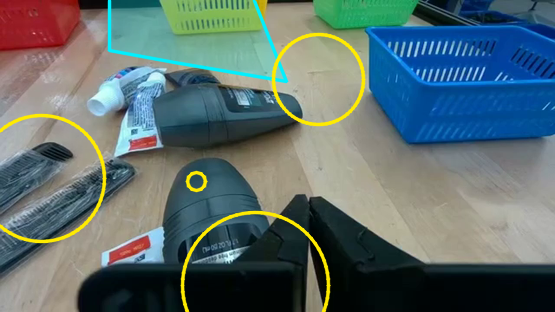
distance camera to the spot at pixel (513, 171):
20cm.
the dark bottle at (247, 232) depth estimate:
11cm.
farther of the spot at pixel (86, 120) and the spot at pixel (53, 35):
The spot at pixel (53, 35).
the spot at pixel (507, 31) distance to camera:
26cm.
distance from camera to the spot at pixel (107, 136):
22cm.
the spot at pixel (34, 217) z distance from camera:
16cm.
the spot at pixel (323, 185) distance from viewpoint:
19cm.
